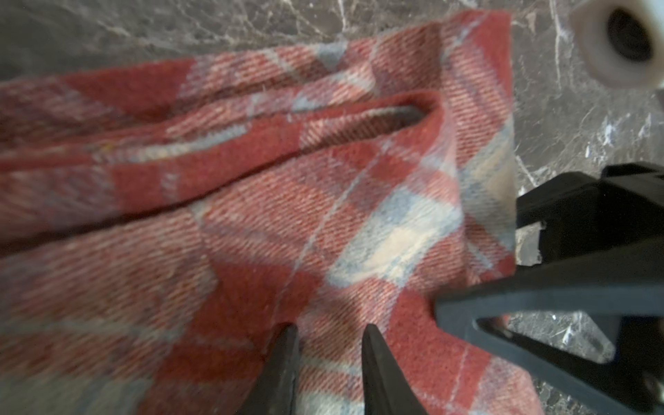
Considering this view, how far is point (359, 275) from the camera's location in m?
0.10

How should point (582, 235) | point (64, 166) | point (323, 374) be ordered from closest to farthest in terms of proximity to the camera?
point (64, 166), point (323, 374), point (582, 235)

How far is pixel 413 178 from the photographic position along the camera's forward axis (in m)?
0.09

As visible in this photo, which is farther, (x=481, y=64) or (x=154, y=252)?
(x=481, y=64)

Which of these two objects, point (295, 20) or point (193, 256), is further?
point (295, 20)

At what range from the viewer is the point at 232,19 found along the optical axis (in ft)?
0.31

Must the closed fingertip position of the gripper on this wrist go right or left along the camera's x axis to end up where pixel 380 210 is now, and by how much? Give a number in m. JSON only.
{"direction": "right", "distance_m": 0.021}

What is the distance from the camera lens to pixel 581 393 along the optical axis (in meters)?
0.08

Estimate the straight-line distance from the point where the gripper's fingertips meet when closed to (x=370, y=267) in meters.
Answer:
0.03

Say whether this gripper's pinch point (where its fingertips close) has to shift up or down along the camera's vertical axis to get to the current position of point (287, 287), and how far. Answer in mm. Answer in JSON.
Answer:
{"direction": "up", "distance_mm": 23}

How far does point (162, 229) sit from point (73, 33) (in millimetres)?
69

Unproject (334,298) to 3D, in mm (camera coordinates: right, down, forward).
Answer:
(2, 34, 94)

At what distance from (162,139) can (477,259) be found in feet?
0.45

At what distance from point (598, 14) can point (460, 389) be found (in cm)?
15.1

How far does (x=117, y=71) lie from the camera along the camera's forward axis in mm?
71

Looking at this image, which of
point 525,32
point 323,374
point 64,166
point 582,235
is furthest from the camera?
point 525,32

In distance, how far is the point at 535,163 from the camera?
0.19m

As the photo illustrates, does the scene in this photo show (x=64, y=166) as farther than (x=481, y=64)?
No

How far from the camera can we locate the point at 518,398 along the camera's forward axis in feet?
0.42

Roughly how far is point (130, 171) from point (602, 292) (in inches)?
5.66

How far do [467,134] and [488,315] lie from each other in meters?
0.07

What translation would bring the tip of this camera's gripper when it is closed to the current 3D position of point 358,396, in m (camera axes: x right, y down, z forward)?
(0.013, 0.022, 0.002)

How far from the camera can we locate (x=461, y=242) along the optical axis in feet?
0.36

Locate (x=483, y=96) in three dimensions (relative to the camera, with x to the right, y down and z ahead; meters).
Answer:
(0.064, -0.043, 0.096)

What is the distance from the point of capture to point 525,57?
17.8 cm

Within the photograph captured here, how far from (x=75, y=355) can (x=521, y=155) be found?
0.845ft

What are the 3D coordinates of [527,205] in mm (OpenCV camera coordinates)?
(101, -1, 118)
